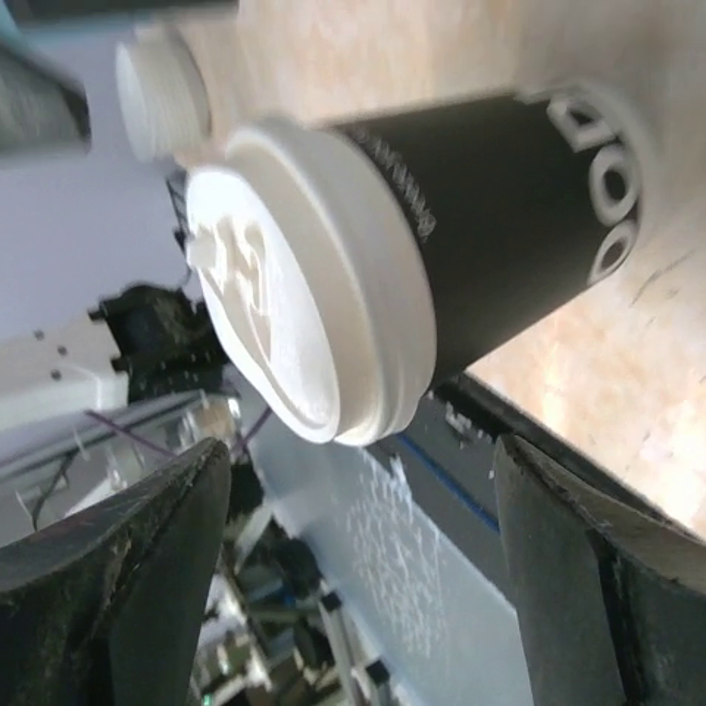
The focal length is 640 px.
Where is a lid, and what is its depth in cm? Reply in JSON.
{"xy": [302, 249], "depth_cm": 13.3}
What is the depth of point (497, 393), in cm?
31.7
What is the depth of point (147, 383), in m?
0.49
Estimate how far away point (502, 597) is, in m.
0.39
